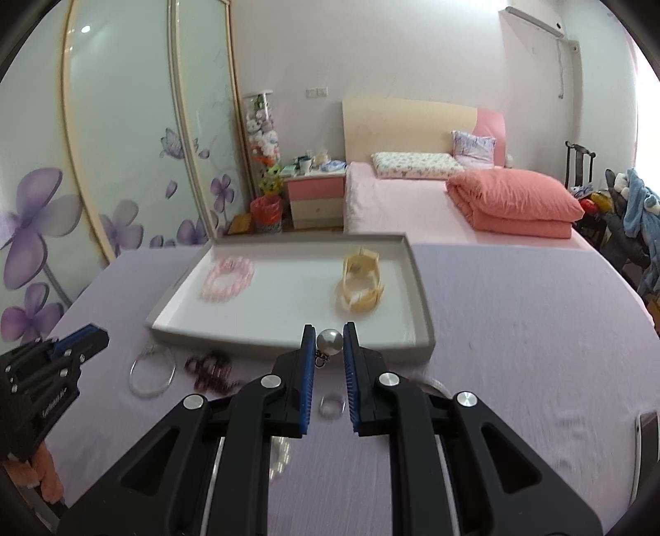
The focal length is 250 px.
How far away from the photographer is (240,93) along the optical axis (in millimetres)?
1736

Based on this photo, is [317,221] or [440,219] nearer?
[440,219]

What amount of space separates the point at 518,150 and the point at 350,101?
1.679 meters

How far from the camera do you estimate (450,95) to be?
1.621 meters

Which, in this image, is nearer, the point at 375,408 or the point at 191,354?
the point at 375,408

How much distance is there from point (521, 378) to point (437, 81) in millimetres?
2285

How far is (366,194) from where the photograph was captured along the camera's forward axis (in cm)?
143.4

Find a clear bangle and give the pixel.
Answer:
(152, 371)

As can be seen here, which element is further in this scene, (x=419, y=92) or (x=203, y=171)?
(x=419, y=92)

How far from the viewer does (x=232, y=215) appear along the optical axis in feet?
6.071

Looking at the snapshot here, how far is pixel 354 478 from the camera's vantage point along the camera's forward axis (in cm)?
14.4

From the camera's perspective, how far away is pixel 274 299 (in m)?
0.321

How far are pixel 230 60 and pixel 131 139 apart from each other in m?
1.353

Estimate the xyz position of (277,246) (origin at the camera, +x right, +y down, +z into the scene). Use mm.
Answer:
(-83, -35, 401)

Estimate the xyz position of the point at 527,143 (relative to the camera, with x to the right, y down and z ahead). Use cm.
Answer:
(194.3, -122.6, 170.1)

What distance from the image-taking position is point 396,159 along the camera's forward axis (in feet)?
5.599

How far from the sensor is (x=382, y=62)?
1.539m

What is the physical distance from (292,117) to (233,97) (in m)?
0.560
